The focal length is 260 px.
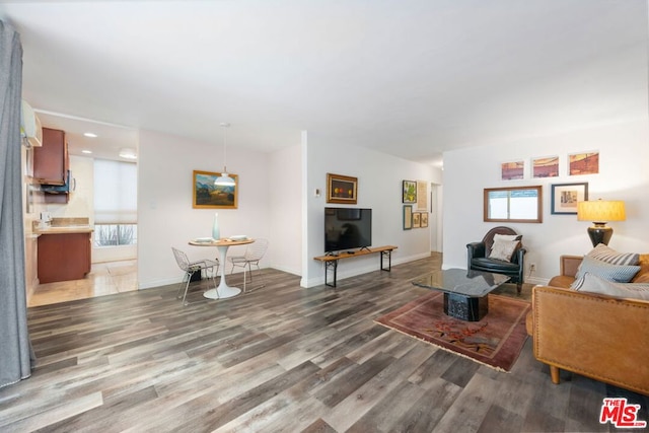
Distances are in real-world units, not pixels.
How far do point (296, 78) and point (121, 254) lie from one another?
6.71 m

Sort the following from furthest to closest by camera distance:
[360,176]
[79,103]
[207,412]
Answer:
[360,176]
[79,103]
[207,412]

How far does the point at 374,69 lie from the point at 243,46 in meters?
1.17

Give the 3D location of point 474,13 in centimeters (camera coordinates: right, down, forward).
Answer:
(100, -136, 175)

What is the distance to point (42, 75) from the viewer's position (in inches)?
101

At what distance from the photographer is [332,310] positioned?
3281 mm

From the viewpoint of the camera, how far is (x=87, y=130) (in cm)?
424

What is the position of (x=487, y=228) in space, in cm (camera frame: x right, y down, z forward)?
(316, 24, 507)

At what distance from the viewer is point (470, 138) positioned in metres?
4.63

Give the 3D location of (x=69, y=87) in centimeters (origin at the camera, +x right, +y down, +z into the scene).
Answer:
(-275, -139, 282)

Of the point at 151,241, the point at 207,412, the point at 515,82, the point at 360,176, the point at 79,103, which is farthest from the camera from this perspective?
the point at 360,176

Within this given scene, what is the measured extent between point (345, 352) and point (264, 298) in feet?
5.85

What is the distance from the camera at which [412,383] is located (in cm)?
190

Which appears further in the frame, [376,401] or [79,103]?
[79,103]

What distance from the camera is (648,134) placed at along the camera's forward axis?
367 centimetres

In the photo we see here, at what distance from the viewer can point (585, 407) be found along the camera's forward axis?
1.65m

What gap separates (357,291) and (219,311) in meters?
2.00

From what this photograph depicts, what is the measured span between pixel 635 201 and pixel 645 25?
314 cm

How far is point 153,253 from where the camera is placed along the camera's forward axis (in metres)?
4.34

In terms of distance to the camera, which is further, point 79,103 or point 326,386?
point 79,103

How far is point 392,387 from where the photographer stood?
185 cm

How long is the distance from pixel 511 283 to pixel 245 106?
4811 millimetres

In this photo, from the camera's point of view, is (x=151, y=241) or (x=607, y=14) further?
(x=151, y=241)
